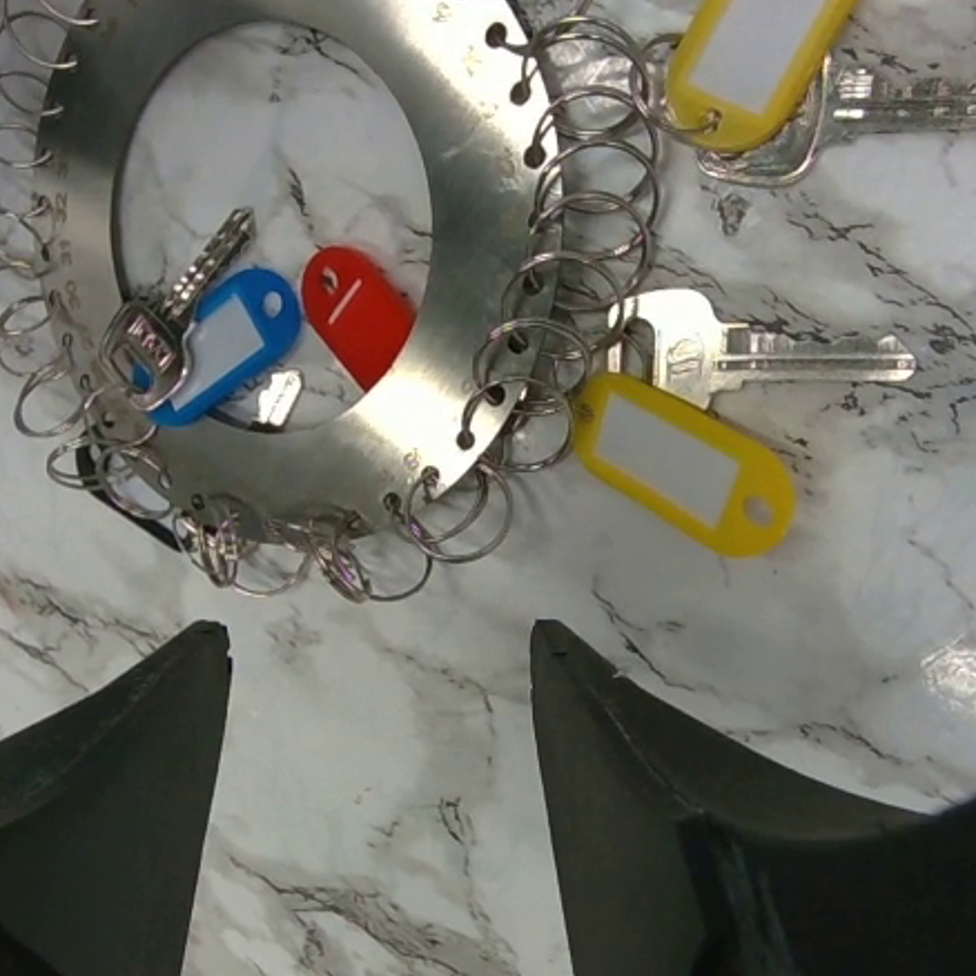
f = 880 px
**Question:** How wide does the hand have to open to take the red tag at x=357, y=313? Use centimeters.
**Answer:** 2.8

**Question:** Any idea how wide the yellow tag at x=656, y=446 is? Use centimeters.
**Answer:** 2.1

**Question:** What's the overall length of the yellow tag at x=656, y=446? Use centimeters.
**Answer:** 4.8

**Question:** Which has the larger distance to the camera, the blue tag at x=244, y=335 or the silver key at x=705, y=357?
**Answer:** blue tag

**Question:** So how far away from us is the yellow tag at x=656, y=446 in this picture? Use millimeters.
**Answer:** 164

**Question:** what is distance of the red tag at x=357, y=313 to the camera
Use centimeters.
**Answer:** 18.9

